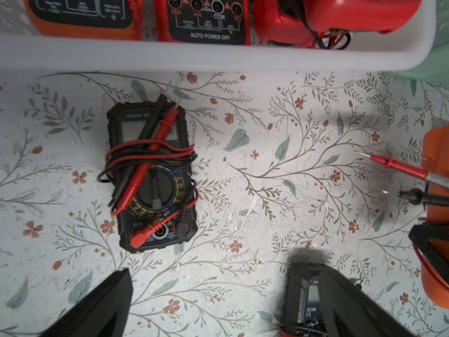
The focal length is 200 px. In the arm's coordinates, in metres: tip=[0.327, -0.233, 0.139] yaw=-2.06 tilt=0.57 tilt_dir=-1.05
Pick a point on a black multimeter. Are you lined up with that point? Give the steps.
Black multimeter: pixel (133, 119)
Spot straight below the gripper: (190, 229)
Offset right in the picture ≈ -0.047 m
Offset up in the picture ≈ 0.090 m
Picture right, in the arm's axes = (cos(yaw), sin(yaw)) = (cos(-2.06), sin(-2.06)) = (-0.470, -0.883)
Picture up, in the arm's axes = (-sin(yaw), cos(yaw)) = (0.883, -0.470)
Move = offset right * picture right + offset up * picture up = -0.047 * (-0.470, -0.883) + 0.090 * (0.883, -0.470) = (0.102, -0.001) m
Goal = tip + move = (0.327, -0.233) + (0.102, -0.001) = (0.429, -0.234) m
Length of the move = sqrt(0.102^2 + (-0.001)^2) = 0.102 m
Lined up (within 0.02 m)? 0.102 >= 0.02, so no
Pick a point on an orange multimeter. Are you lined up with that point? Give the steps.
Orange multimeter: pixel (84, 12)
Spot straight below the gripper: (190, 229)
Offset right in the picture ≈ -0.078 m
Offset up in the picture ≈ 0.155 m
Picture right, in the arm's axes = (cos(yaw), sin(yaw)) = (cos(-2.06), sin(-2.06)) = (-0.470, -0.883)
Picture up, in the arm's axes = (-sin(yaw), cos(yaw)) = (0.883, -0.470)
Move = offset right * picture right + offset up * picture up = -0.078 * (-0.470, -0.883) + 0.155 * (0.883, -0.470) = (0.174, -0.004) m
Goal = tip + move = (0.327, -0.233) + (0.174, -0.004) = (0.501, -0.237) m
Length of the move = sqrt(0.174^2 + (-0.004)^2) = 0.174 m
Lined up (within 0.02 m)? 0.174 >= 0.02, so no
